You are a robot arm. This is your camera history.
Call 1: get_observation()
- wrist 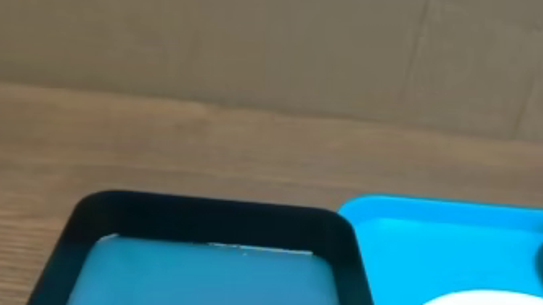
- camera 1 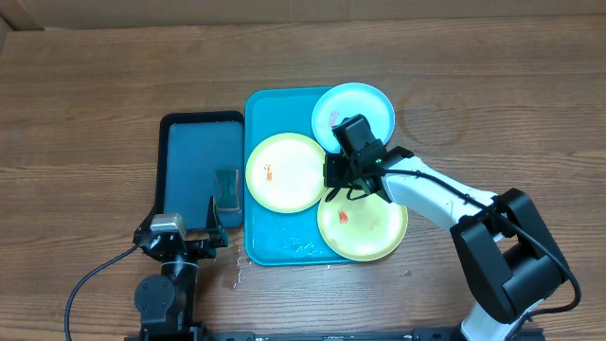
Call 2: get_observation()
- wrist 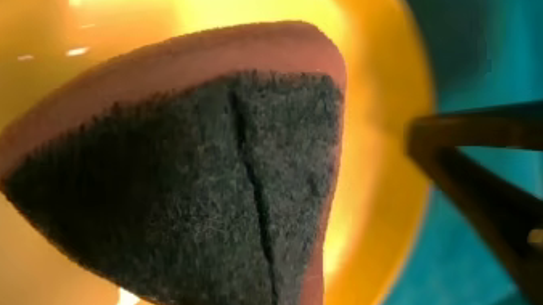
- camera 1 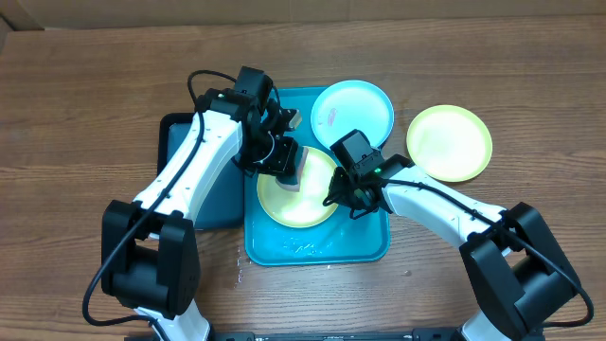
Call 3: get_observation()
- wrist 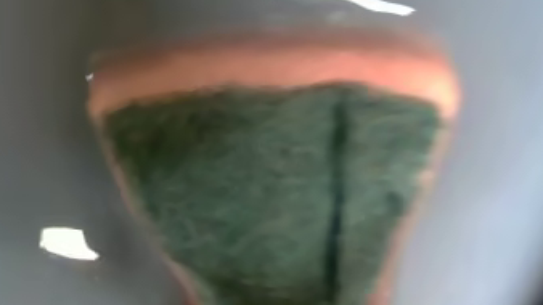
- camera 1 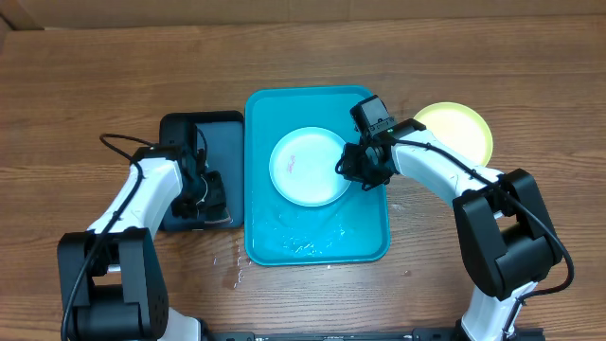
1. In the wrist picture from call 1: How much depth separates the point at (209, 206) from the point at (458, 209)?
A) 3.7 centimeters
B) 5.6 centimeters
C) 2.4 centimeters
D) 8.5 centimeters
D)
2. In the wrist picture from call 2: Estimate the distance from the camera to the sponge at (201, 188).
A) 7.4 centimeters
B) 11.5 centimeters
A)
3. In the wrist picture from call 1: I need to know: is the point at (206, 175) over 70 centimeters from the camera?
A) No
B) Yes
A)
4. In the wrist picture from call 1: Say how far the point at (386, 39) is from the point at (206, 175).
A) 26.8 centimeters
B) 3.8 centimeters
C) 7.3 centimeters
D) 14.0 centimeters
A)
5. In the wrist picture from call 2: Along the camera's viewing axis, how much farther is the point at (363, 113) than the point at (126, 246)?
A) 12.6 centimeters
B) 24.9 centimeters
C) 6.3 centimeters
A)
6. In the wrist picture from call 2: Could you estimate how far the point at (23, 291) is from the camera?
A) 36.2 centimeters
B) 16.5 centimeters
B)
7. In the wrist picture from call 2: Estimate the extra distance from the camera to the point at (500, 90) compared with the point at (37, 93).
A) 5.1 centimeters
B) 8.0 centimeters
B)
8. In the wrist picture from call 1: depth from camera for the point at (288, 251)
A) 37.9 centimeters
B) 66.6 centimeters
A)
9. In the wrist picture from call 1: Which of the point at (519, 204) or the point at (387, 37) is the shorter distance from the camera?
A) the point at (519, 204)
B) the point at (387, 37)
A)
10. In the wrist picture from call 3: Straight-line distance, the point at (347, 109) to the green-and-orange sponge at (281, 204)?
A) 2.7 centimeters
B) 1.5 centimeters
B)
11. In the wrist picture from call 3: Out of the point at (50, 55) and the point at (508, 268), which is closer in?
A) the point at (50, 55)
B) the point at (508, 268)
A)
